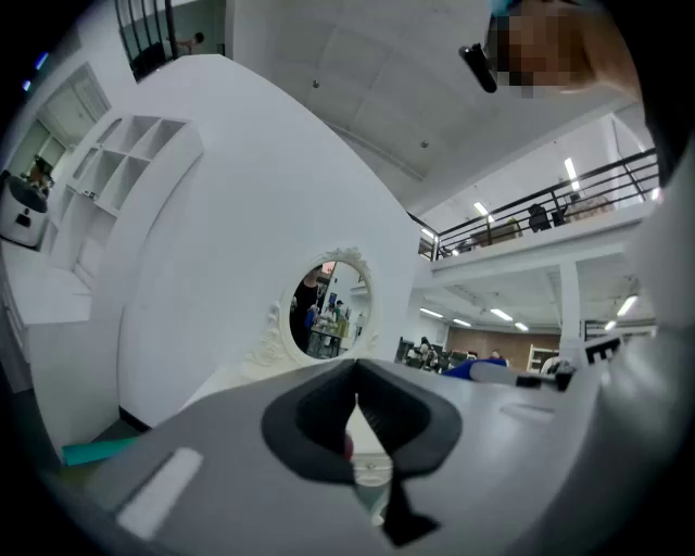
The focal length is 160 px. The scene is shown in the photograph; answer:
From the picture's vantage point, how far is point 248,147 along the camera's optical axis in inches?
30.99

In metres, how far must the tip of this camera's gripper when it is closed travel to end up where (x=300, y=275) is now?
0.755

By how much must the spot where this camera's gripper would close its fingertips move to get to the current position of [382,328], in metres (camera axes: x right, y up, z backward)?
(0.179, -0.262, -0.880)

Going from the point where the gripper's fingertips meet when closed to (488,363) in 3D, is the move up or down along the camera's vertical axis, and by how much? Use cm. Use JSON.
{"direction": "down", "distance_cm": 4.9}

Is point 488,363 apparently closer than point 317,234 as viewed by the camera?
Yes

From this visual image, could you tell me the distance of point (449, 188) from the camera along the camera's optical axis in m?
3.461

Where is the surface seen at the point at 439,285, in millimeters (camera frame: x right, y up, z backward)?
(1741, -138, -3080)

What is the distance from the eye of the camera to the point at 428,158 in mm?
3563

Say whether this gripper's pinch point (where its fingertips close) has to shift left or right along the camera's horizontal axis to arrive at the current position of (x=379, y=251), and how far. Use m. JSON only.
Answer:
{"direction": "right", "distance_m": 0.167}

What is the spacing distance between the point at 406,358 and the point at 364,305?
10.532ft

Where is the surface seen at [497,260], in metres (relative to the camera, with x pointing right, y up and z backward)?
(2.277, 0.286, -2.071)

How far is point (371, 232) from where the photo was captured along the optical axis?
1052 millimetres

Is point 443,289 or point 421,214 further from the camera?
point 421,214

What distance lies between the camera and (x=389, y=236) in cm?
110.6

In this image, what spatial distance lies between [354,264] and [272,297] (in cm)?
48.7

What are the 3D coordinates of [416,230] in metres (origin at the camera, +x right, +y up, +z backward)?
(0.507, 0.380, -1.232)

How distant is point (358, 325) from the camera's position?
3.193 ft

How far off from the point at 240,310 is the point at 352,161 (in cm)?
123.4

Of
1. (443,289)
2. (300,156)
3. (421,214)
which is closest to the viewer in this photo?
(300,156)

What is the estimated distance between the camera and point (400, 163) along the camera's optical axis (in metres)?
3.971

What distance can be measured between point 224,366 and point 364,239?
3.487ft

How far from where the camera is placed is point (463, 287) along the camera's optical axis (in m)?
3.429

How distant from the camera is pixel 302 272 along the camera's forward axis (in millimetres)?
816

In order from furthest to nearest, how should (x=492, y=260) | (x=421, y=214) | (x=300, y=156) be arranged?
(x=421, y=214) > (x=492, y=260) > (x=300, y=156)

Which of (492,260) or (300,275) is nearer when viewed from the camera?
(300,275)

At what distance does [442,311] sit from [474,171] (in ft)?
12.590

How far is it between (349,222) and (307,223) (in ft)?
0.846
